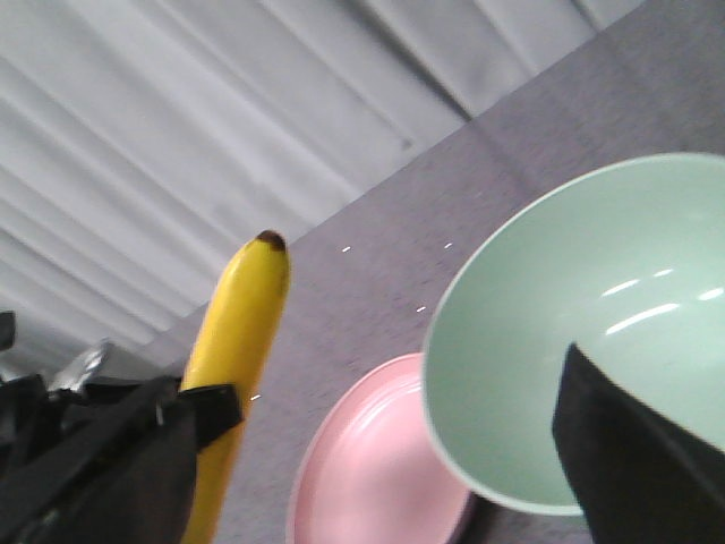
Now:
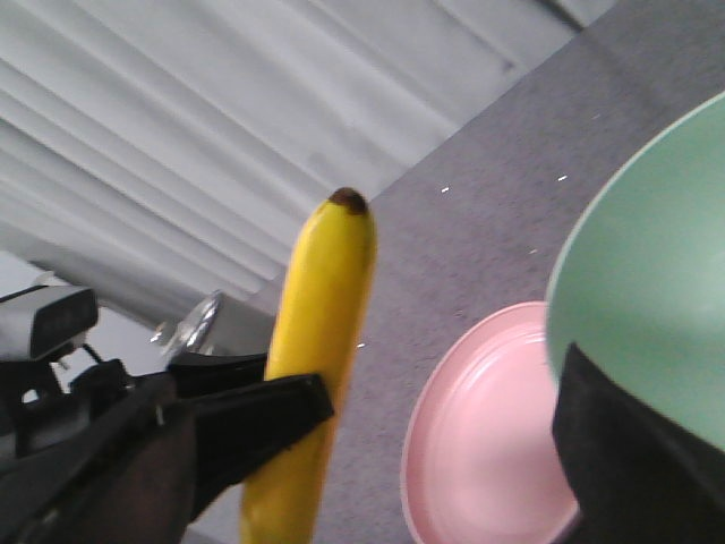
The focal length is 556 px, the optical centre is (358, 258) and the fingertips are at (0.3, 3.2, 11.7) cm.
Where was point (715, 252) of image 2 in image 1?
[561, 311]
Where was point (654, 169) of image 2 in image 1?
[515, 239]
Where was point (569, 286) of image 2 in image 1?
[445, 326]
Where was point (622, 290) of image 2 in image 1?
[487, 337]
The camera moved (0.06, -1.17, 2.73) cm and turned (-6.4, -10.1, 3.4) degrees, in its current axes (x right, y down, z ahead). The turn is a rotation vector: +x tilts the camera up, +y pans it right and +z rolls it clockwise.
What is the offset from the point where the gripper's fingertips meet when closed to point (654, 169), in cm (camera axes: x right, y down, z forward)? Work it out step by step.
In image 1: (515, 239)
Lens distortion: small, but the point shifts too little to triangulate reliably
Depth by eye ≈ 30.0 cm
Right of the camera ≈ 15.7 cm
Down from the camera ≈ -4.8 cm
Offset = (right, down, depth) - fingertips = (15.7, -4.8, 30.0) - (0.3, 3.2, 11.7) = (15.4, -8.0, 18.3) cm
Would closing now pinch that exact spot? no
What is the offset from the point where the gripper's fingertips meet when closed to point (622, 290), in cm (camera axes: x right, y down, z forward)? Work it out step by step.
In image 1: (487, 337)
Lens distortion: small, but the point shifts too little to triangulate reliably
Depth by eye ≈ 30.6 cm
Right of the camera = (x - centre x) × depth / focal length = (622 - 358) × 30.6 / 556 = 14.5 cm
Down from the camera = (y - centre y) × depth / focal length = (290 - 258) × 30.6 / 556 = 1.8 cm
Offset = (right, down, depth) - fingertips = (14.5, 1.8, 30.6) - (0.3, 3.2, 11.7) = (14.2, -1.4, 18.9) cm
Would closing now pinch that exact spot? no
